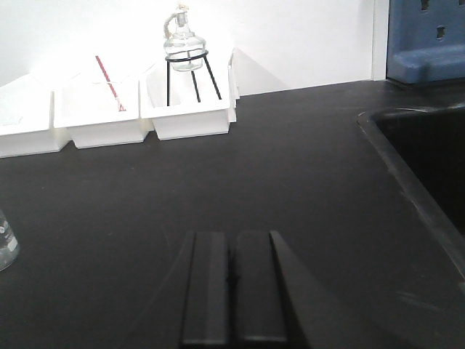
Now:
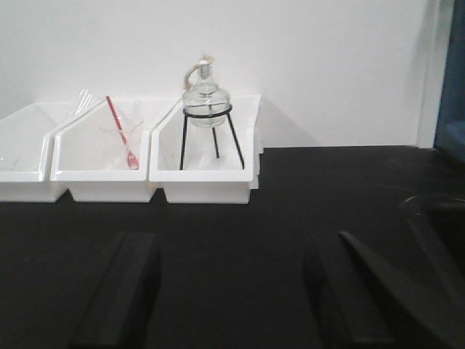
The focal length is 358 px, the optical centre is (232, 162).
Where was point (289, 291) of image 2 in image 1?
[265, 181]
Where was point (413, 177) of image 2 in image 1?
[367, 100]
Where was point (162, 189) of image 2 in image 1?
[153, 130]
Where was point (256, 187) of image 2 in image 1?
[234, 120]
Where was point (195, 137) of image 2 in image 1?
[178, 88]
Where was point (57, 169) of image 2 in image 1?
[59, 118]
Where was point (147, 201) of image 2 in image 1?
[141, 140]
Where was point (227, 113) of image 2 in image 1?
[203, 56]
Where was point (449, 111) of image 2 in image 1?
[395, 43]
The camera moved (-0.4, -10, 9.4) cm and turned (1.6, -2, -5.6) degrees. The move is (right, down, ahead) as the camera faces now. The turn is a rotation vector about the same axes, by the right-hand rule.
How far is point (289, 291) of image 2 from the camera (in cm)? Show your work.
Same point in image 1: (265, 181)
Lens distortion: small
Without the rotation = (265, 181) rotated by (-1.6, 2, 5.6) degrees = (275, 195)
Parallax in y = 195 − 291 = -96 px
Pixels from centre = 195 − 162 = 33 px
Depth = (focal length × move down − pixels from centre × move ahead) / parallax = (358 × (-10) − 33 × 9.4) / (-96) = (-3580 − 310.2) / (-96) = -3890.2 / (-96) = 40.5 cm
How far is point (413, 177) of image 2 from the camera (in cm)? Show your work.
Same point in image 1: (367, 100)
Lens distortion: small
Without the rotation = (367, 100) rotated by (-1.6, 2, 5.6) degrees = (386, 124)
Parallax in y = 124 − 177 = -53 px
Pixels from centre = 124 − 162 = -38 px
Depth = (focal length × move down − pixels from centre × move ahead) / parallax = (358 × (-10) − (-38) × 9.4) / (-53) = (-3580 − (-357.2)) / (-53) = -3222.8 / (-53) = 60.8 cm
